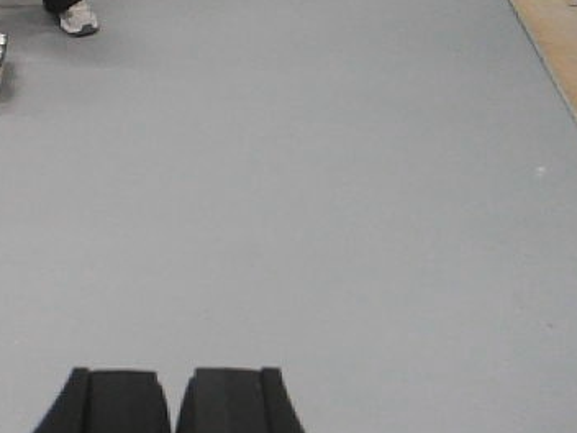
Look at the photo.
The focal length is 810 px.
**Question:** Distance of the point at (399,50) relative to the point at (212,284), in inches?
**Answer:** 43 inches

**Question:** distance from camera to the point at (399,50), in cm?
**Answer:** 229 centimeters

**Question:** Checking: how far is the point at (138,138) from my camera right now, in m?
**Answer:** 1.88 meters

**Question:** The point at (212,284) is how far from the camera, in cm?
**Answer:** 146 centimeters

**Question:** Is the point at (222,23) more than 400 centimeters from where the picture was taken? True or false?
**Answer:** false

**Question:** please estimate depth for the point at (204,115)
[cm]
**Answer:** 198 centimeters

